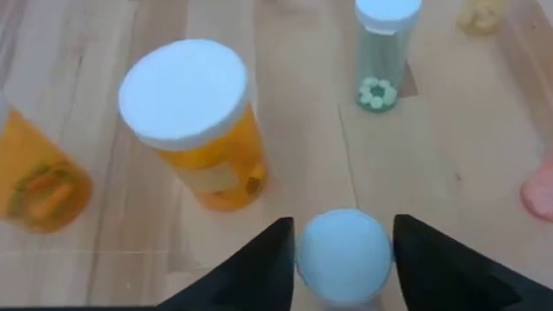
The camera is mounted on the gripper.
> How distant is the slim green-tinted bottle near (x=383, y=40) from the surface at (x=76, y=97)? I need it in m. Use a full sentence.
Between the surface at (x=76, y=97) and the slim green-tinted bottle near (x=383, y=40), the distance is 0.179m.
> Of the two, the small white-capped bottle near (x=341, y=256) and the slim green-tinted bottle near (x=383, y=40), which one is farther back? Use a full sentence.
Checking the small white-capped bottle near (x=341, y=256) against the slim green-tinted bottle near (x=383, y=40), the farther from the camera turns out to be the slim green-tinted bottle.
> depth of the surface at (x=76, y=97)
I need it in m. Use a full sentence.
The scene depth at the surface at (x=76, y=97) is 0.231m.
> What distance is the surface at (x=273, y=119) from the camera at? I need it in m. Use a full sentence.
Relative to the camera, the surface at (x=273, y=119) sits at a depth of 0.203m.
